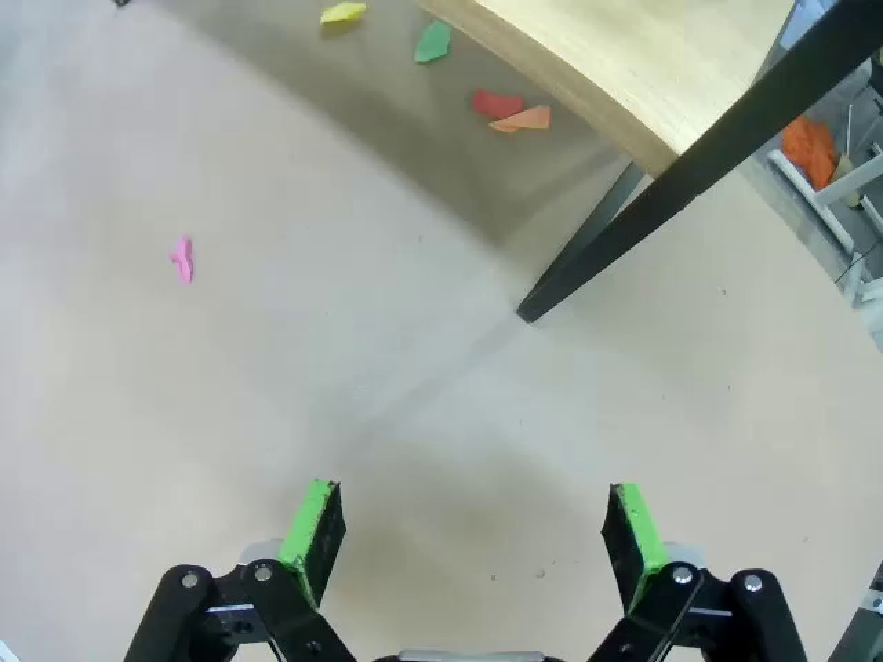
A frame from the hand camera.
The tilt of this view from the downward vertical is 12 degrees.
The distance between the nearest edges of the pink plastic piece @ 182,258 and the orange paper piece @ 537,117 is 18.9 cm.
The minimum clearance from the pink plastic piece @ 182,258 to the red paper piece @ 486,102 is 18.6 cm.
